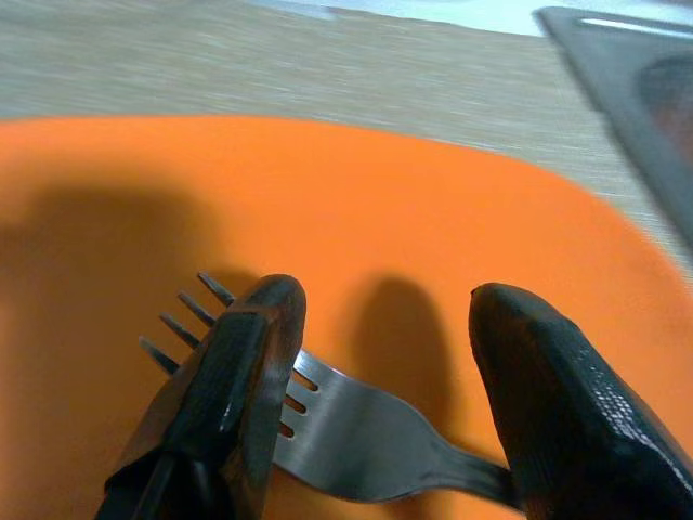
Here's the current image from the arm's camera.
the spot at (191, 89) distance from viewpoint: 199 mm
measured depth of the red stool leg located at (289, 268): not visible
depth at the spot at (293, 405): 101 mm
